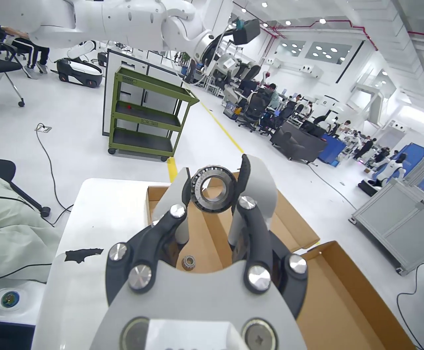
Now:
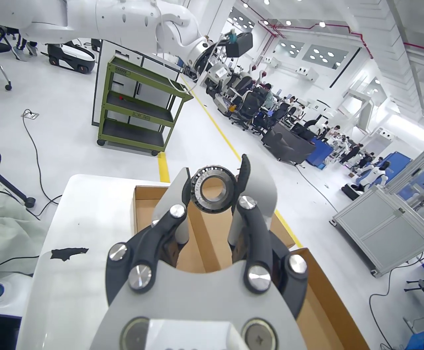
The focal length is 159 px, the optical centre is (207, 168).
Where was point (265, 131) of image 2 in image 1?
[273, 131]
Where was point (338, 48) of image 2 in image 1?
[341, 43]
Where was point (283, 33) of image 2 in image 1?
[284, 34]
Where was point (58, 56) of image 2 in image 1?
[67, 72]
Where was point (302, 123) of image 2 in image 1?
[311, 120]
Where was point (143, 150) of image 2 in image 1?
[152, 156]
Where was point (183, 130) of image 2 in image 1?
[190, 135]
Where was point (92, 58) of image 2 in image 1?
[100, 72]
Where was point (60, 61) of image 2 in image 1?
[69, 77]
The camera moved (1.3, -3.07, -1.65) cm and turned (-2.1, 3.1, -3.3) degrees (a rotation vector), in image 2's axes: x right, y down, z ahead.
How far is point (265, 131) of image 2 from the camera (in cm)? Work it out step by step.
In image 1: (273, 131)
Lens distortion: small
With the camera's turn undone = (273, 131) rotated by (2.1, -3.1, 3.3) degrees = (266, 129)
Shift in y = 129 - 131 = -2 px, too small to triangulate
Estimated depth: about 377.4 cm
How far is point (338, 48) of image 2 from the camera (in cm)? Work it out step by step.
In image 1: (341, 43)
Lens distortion: too large to triangulate
Estimated depth: about 467.8 cm
